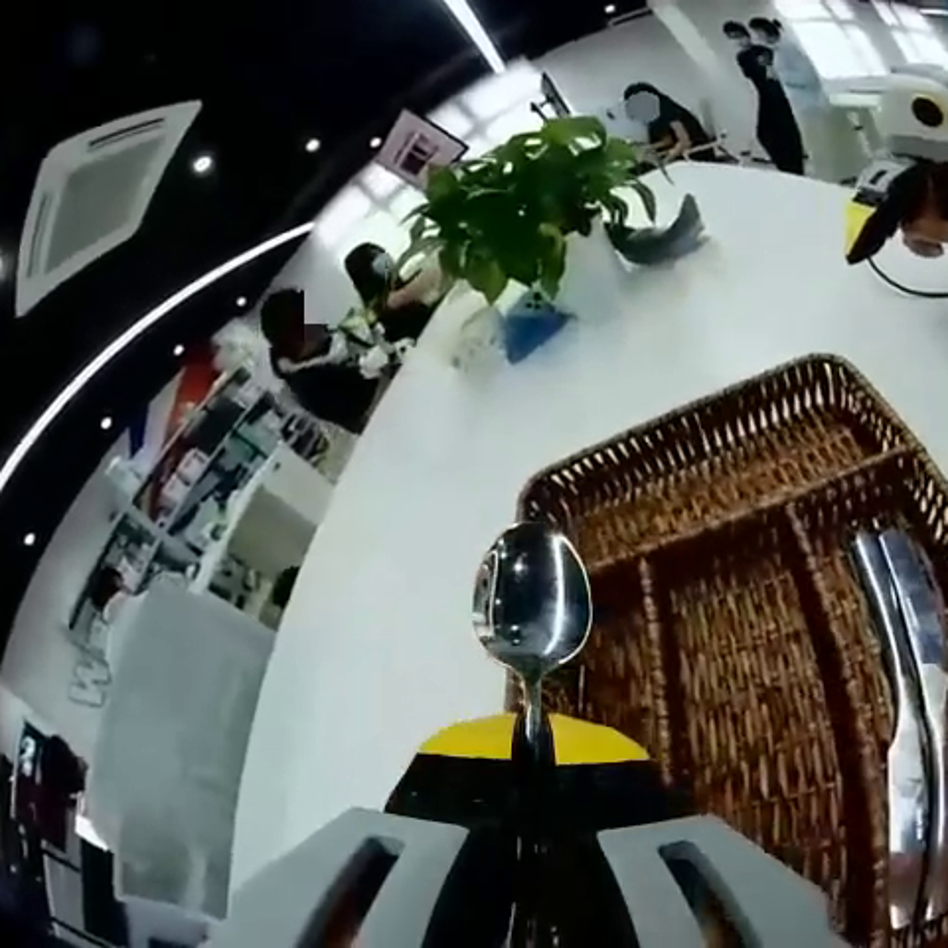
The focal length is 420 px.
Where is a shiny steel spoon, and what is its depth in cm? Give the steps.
Pixel: (532, 597)
Edges: (489, 653), (592, 602)
Apparent size = √((592 − 489)² + (653 − 602)²) = 115 px
Actual size ≈ 3.8 cm
Depth = focal length × actual size ÷ apparent size = 420 × 3.8 ÷ 115 = 13.9 cm
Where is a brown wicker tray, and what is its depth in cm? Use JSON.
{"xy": [733, 652], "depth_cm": 19.1}
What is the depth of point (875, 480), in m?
0.164
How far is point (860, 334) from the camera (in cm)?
25.1
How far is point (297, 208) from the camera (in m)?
3.213
